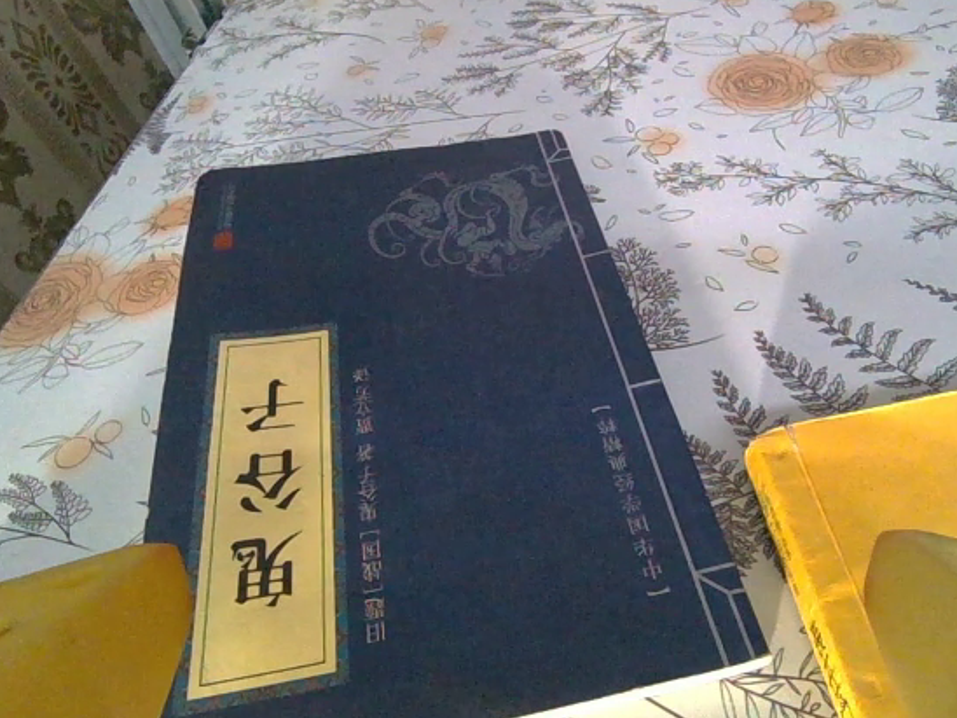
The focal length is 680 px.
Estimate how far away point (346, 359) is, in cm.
18.8
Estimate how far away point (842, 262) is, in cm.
20.0
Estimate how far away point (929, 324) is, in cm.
18.2
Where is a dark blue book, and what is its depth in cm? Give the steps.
Position in the image: (430, 498)
Edge pixels: (153, 473), (672, 413)
Size in pixels = √((672 - 153)² + (473 - 413)²) = 522 px
Actual size ≈ 12.9 cm
Depth = focal length · actual size / size in pixels = 680 · 12.9 / 522 = 16.8 cm
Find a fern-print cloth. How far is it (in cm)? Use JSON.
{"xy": [807, 103], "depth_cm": 24.9}
